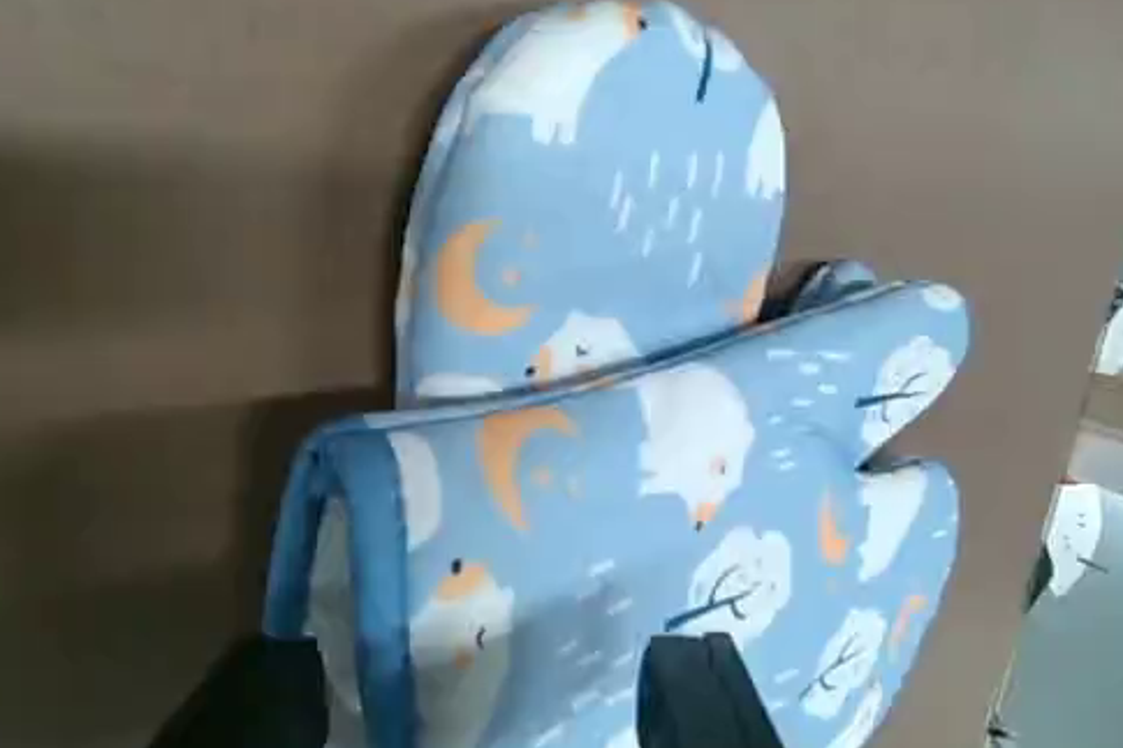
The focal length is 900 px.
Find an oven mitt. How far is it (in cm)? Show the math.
Pixel: (598, 204)
Edges: (591, 3), (591, 369)
Span in the image = 369 - 3 = 366 px
Actual span ≈ 7.7 cm
Depth = focal length · actual span / span in the image = 900 · 7.7 / 366 = 18.9 cm
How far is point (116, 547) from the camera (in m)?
0.172
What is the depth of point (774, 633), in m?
0.240
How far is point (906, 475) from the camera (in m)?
0.287
